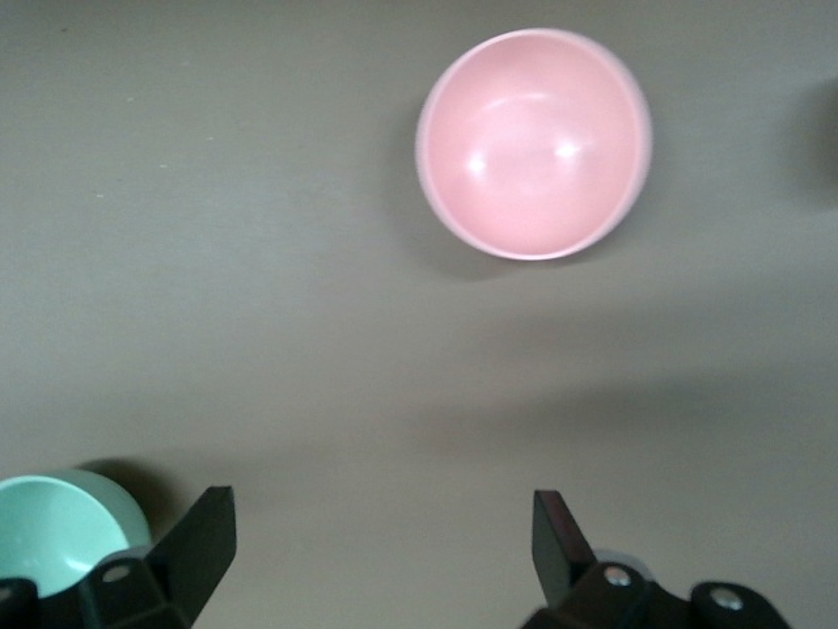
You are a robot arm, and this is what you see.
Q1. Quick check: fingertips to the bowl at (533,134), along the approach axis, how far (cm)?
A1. approximately 19.8 centimeters

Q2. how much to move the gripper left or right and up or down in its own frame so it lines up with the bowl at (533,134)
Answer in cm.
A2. 8.8 centimeters right, then 16.2 centimeters up

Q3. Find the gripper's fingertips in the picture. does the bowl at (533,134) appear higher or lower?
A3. higher

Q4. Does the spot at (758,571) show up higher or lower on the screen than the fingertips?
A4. lower

